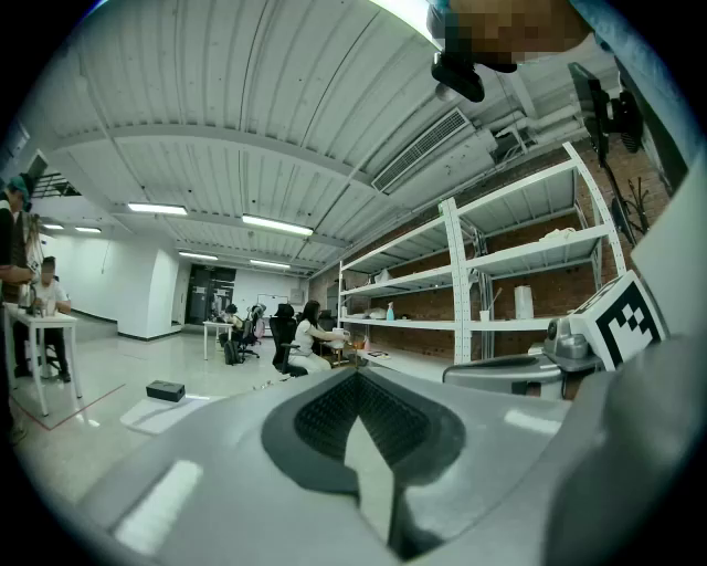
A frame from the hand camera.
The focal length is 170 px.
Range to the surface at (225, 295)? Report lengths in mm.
Maybe 4571 millimetres.
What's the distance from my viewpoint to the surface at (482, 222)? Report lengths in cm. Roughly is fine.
About 116 centimetres from the camera.
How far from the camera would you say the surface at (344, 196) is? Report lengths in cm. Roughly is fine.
Looks like 236 centimetres.
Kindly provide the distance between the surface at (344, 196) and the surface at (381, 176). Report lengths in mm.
Roughly 823 millimetres.
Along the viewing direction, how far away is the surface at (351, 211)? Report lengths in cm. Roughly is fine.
275 centimetres, roughly.
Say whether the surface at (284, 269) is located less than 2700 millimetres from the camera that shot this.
No
